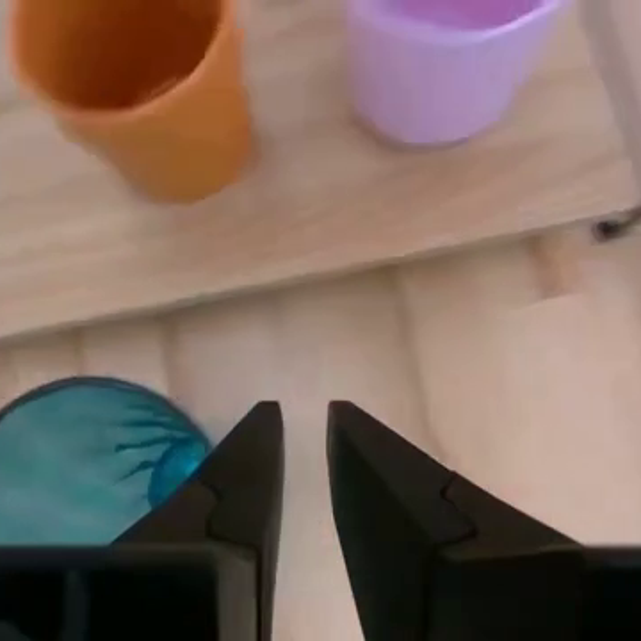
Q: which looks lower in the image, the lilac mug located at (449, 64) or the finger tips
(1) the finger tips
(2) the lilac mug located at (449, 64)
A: 1
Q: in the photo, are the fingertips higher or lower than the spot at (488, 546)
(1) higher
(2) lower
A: 1
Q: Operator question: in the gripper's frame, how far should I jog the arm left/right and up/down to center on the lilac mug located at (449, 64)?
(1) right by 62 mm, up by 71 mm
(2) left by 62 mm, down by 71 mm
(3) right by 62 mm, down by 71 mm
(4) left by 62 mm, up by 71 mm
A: 1
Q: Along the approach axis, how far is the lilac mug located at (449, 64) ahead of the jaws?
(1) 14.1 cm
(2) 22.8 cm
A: 1
